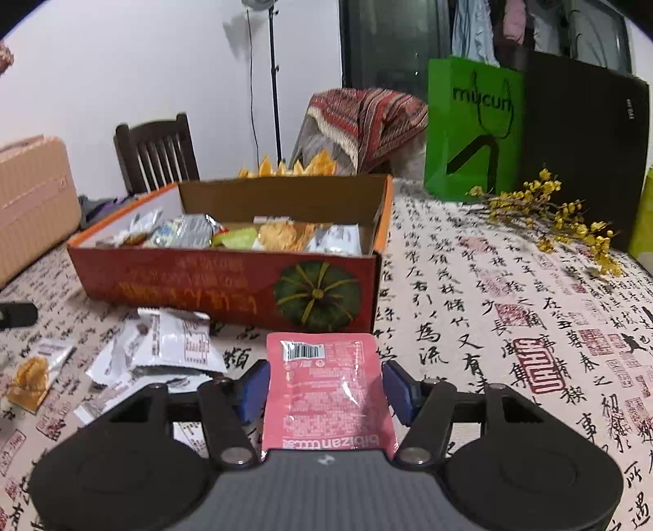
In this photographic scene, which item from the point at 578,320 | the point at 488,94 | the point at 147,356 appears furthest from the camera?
the point at 488,94

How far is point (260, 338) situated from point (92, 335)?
17.5 cm

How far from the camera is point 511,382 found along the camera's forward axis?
0.174 meters

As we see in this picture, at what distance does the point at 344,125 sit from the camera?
100.2 cm

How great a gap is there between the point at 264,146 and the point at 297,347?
1.791 m

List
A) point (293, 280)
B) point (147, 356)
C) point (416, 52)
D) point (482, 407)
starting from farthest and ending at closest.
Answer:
point (416, 52)
point (293, 280)
point (147, 356)
point (482, 407)

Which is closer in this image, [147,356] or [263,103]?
[147,356]

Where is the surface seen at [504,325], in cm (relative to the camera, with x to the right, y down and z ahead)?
(14.8, 2.6, 22.3)

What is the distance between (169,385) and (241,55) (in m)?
1.994

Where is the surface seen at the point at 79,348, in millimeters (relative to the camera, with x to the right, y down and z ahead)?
(-232, 50, 211)

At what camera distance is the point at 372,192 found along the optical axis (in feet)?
1.207

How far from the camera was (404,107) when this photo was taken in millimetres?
937

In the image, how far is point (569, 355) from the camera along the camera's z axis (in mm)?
185

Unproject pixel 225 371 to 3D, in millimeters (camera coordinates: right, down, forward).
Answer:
(-67, 50, 186)

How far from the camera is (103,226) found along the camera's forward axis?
0.948 feet

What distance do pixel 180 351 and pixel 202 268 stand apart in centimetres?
6.3

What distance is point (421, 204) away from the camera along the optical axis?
48.1 centimetres

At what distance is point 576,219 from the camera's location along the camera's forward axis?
1.232ft

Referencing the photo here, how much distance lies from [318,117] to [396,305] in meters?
1.035

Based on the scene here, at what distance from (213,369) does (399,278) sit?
0.188m

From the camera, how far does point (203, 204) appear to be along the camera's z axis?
427mm

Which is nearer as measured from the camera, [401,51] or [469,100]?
[469,100]

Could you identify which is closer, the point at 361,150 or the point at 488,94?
the point at 488,94
